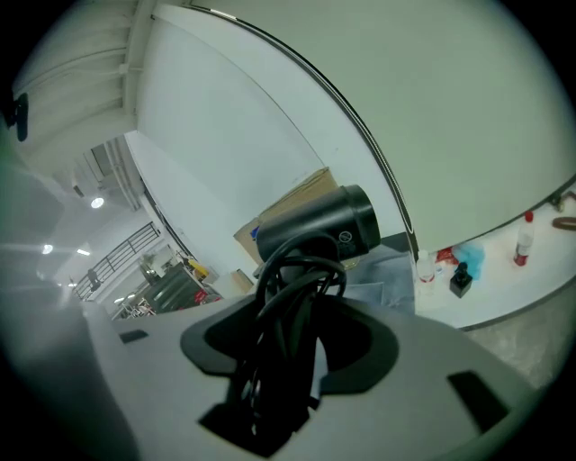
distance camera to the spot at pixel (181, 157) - 59.6 centimeters
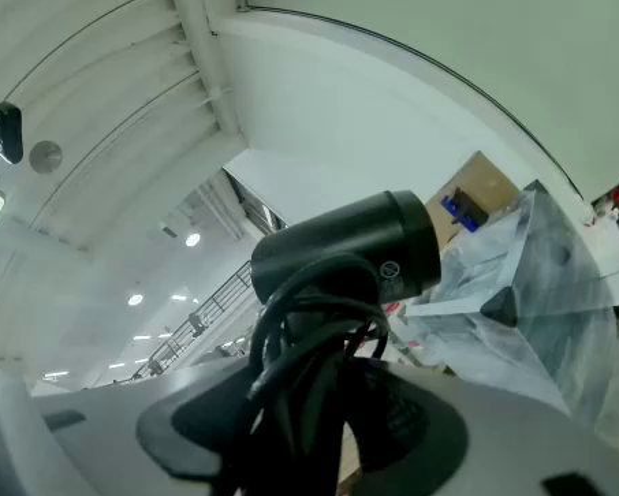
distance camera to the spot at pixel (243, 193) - 515.0 centimeters
